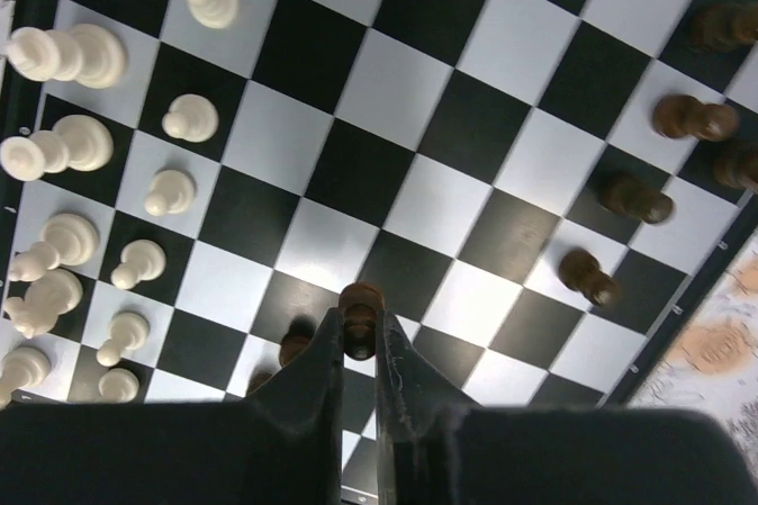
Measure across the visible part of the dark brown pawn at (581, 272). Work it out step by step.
Physical size ≈ 2.6 cm
Endpoints: (565, 256), (611, 303)
Size in the image = √((611 - 565)² + (303 - 256)²) = 66 px
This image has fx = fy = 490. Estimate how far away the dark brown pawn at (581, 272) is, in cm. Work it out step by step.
Distance from the camera = focal length × physical size / size in the image = 490 × 2.6 / 66 = 19.3 cm
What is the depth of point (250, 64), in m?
0.165
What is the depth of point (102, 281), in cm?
19.1
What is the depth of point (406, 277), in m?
0.195
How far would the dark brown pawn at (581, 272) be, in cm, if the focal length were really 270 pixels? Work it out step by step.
Distance from the camera = focal length × physical size / size in the image = 270 × 2.6 / 66 = 10.6 cm
